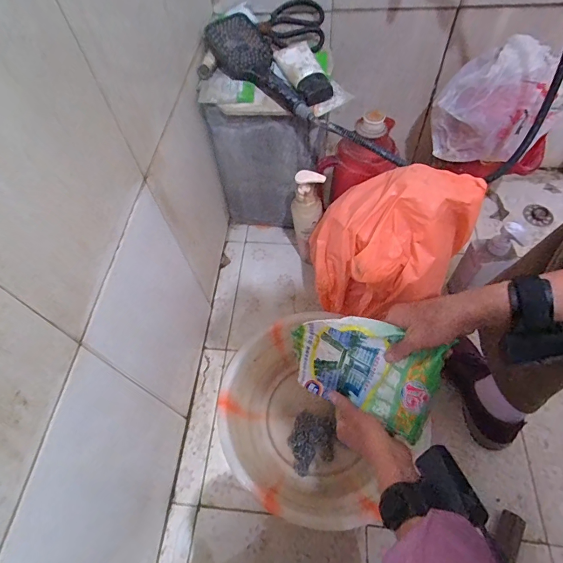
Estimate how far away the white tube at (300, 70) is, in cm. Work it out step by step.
Endpoints: (287, 46), (320, 103)
True size: about 12.1 cm
Size in the image = sqrt((320 - 287)^2 + (103 - 46)^2) = 66 px
Focal length: about 370 px
Distance = focal length * true size / size in the image = 370 * 12.1 / 66 = 67.8 cm
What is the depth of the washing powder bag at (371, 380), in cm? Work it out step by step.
Endpoints: (291, 336), (439, 387)
True size: about 20.0 cm
Size in the image = sqrt((439 - 291)^2 + (387 - 336)^2) = 157 px
Distance = focal length * true size / size in the image = 370 * 20.0 / 157 = 47.1 cm
